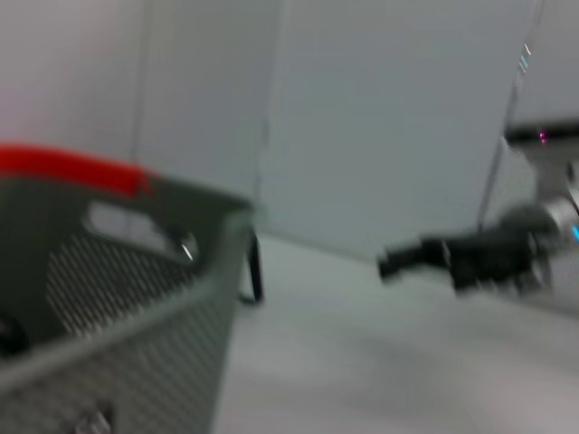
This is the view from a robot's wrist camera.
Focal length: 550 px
[request] Find the distance between the spot at <105, 371> and the camera. Give it in centimeters.
[reply] approx. 25.3 centimetres
[request] What depth would a depth sensor at the camera report for the spot at <513, 251>? Give it in centimeters.
[reply] approx. 47.3 centimetres
[request] From the camera, how far is the spot at <334, 337>? Give it in centimeters.
[reply] approx. 62.9 centimetres
[request] By how much does the camera's distance to the spot at <421, 276> exceed its distance to the spot at <177, 63>? Give it in centimeters.
[reply] approx. 20.5 centimetres
[request] How far away does the spot at <104, 56> sit from the point where this was shot? Give it in centimeters.
[reply] approx. 56.9 centimetres
[request] Based on this photo, what's the distance between the spot at <104, 56> and the spot at <334, 337>? Give it in centimeters.
[reply] approx. 39.1 centimetres
[request] From the camera's point of view, is the spot at <93, 34> more than 81 centimetres away? True or false?
[reply] false
[request] Length of the straight line joining the spot at <177, 63> and the spot at <421, 276>? Give it in centimeters.
[reply] approx. 49.8 centimetres
